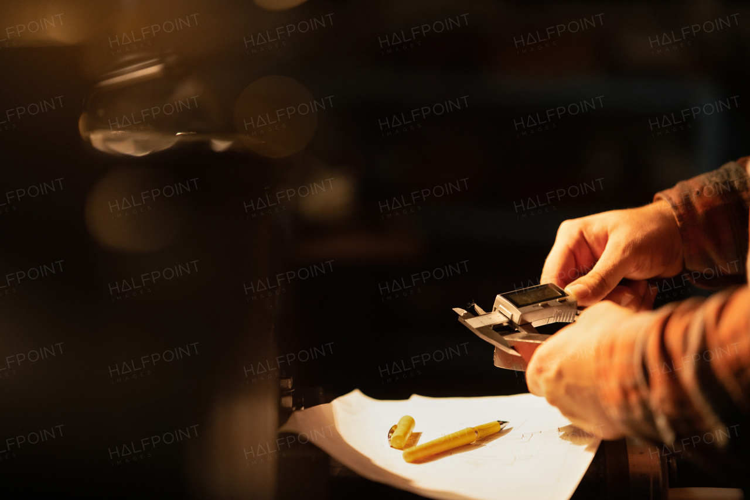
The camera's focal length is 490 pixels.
Range to the caliper lcd display near (x=532, y=295)? Round it.
=> approximately 46 centimetres
What depth does the camera see pixel (x=76, y=353) at? Round it.
=> approximately 35 centimetres
Estimate the true distance between pixel (x=474, y=368) and the caliper lcd display near (x=532, y=295). Round it.
=> approximately 26 centimetres
How far is pixel (x=47, y=125) from where the picture was taken? Round it.
=> approximately 35 centimetres
